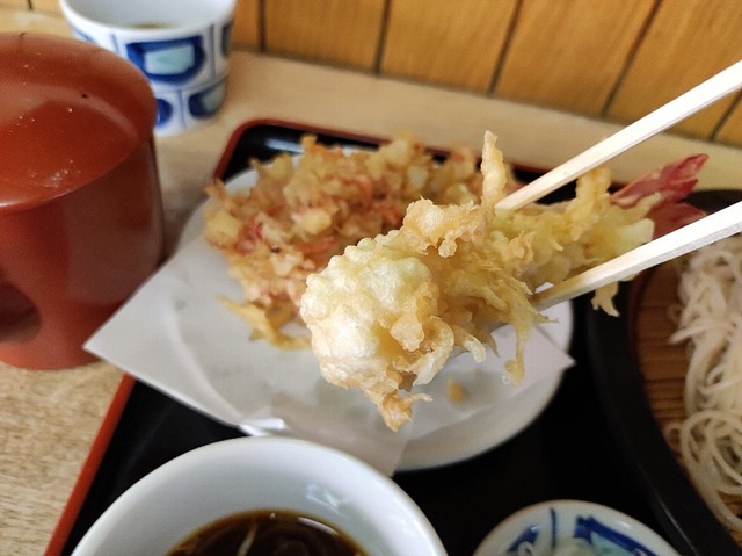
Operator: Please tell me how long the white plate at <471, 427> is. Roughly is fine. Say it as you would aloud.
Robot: seventeen centimetres
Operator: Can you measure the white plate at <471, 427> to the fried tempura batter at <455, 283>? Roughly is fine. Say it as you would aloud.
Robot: ten centimetres
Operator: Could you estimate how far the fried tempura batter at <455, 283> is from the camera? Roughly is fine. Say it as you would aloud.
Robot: thirty-six centimetres
